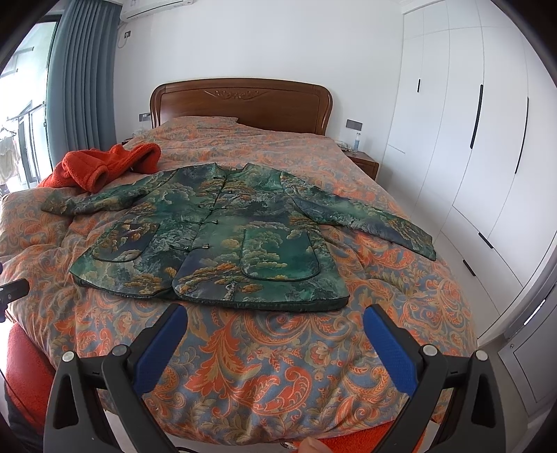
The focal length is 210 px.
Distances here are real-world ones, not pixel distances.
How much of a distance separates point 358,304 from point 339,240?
201 mm

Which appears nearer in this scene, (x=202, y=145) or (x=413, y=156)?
(x=202, y=145)

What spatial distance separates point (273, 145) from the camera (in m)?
1.277

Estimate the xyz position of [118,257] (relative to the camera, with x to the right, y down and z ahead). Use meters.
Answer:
(-0.294, 0.032, 0.336)

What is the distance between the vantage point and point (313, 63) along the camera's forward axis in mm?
1587

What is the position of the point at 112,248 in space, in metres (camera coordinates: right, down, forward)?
(-0.325, 0.015, 0.353)

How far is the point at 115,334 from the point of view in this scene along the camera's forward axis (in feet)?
0.798

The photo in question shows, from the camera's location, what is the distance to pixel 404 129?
66.73 inches

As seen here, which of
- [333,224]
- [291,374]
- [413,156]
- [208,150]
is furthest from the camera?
[413,156]

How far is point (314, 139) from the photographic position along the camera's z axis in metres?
1.627

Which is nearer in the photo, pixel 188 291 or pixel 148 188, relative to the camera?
pixel 188 291

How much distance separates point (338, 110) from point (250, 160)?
157.6cm

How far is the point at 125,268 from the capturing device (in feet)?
1.055

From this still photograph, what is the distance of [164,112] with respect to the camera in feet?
5.510

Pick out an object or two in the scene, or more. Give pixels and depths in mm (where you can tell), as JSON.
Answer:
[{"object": "wooden headboard", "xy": [240, 101], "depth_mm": 1709}, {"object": "curtain", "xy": [80, 77]}, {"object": "green patterned jacket", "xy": [216, 240], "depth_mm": 427}, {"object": "orange fleece garment", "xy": [101, 164], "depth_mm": 615}]

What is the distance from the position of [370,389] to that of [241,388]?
176 mm

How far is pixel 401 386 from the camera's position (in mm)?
62

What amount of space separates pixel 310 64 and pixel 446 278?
2213 mm
